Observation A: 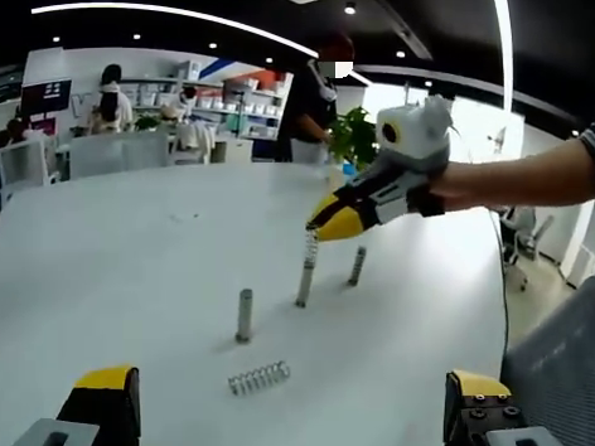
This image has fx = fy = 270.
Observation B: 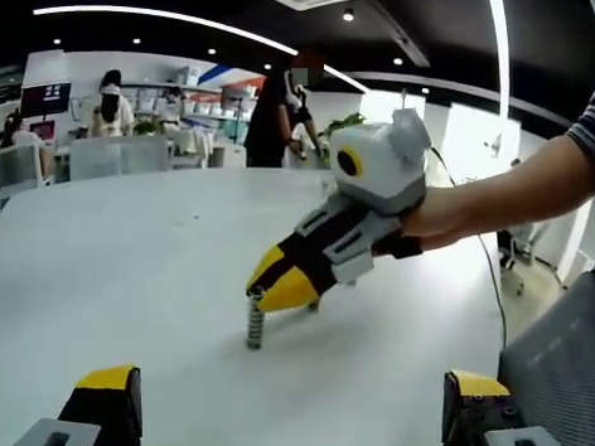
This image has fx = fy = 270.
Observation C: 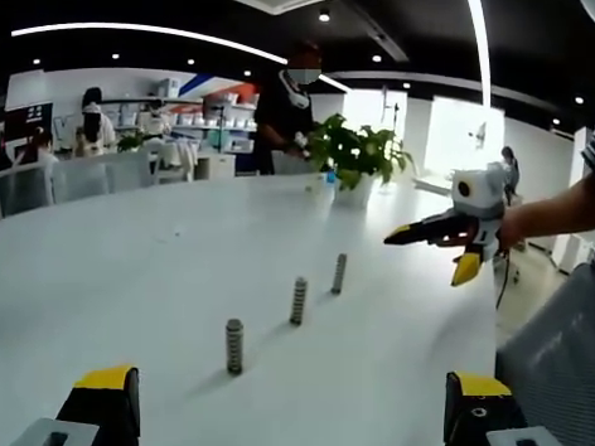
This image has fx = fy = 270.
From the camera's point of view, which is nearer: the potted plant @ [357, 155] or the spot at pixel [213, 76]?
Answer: The potted plant @ [357, 155]
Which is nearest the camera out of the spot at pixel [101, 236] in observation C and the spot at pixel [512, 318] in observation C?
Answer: The spot at pixel [101, 236] in observation C
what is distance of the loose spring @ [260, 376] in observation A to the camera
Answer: 20 cm
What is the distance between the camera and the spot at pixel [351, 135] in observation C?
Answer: 90 cm
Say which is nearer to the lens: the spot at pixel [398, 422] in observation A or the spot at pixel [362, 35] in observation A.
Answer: The spot at pixel [398, 422] in observation A
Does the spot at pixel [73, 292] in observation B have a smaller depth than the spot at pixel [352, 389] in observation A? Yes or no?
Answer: No
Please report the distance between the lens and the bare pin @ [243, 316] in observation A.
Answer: 22 cm
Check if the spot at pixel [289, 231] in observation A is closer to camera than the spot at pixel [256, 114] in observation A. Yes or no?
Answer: Yes
